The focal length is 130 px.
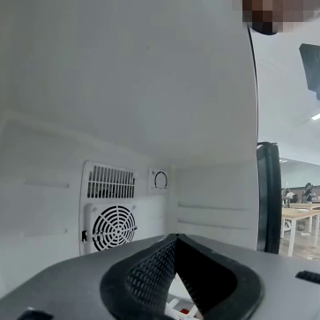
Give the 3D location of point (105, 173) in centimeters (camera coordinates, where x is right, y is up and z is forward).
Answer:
(-8.8, -2.0, 21.0)

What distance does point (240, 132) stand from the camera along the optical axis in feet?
0.572

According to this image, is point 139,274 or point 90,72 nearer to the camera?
point 139,274

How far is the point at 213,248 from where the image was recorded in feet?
0.243

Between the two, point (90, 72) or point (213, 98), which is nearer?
point (90, 72)

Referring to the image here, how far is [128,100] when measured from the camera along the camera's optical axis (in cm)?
14.0

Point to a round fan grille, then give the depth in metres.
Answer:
[110,226], 0.199 metres

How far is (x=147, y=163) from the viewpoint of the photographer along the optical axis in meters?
0.282

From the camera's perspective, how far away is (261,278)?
3.8 centimetres

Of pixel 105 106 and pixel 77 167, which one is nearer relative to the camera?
pixel 105 106

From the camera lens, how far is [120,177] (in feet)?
0.753

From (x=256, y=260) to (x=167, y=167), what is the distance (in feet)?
0.931

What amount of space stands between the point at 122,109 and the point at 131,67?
2.37 inches

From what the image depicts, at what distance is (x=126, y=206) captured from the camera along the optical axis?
228 mm

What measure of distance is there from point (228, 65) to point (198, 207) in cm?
30.2

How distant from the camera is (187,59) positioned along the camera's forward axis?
8.6 centimetres

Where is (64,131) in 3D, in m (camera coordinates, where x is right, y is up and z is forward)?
(-0.133, 0.040, 0.167)

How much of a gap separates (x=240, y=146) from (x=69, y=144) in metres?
0.273
